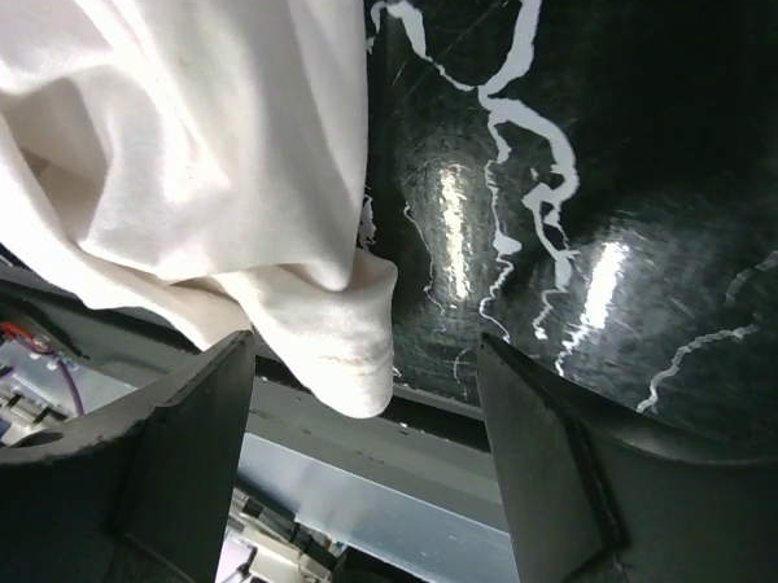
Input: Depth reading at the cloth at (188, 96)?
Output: ~10 centimetres
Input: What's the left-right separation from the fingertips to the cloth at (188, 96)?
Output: left 3 centimetres
